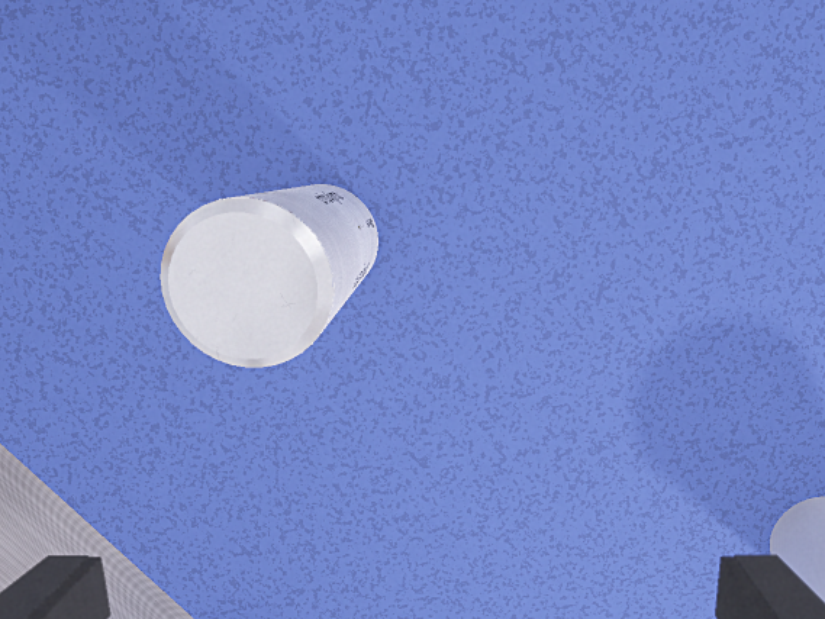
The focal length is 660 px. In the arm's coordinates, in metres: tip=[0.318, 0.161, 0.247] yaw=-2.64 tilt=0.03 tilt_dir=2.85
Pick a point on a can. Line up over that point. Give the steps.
Can: at (266, 270)
Where the gripper would land: (439, 294)
Error right in the picture ≈ -0.048 m
Error up in the picture ≈ 0.035 m
Picture right, in the arm's axes = (cos(yaw), sin(yaw)) = (cos(-2.64), sin(-2.64)) = (-0.877, -0.481)
Picture up, in the arm's axes = (-sin(yaw), cos(yaw)) = (0.481, -0.877)
Move = error right × picture right + error up × picture up = -0.048 × (-0.877, -0.481) + 0.035 × (0.481, -0.877) = (0.059, -0.008) m
Target = tip + move = (0.318, 0.161) + (0.059, -0.008) = (0.377, 0.153) m
Distance to move = √(0.059² + (-0.008)²) = 0.060 m
Lined up before moving (within 0.02 m)? 0.060 ≥ 0.02, so no
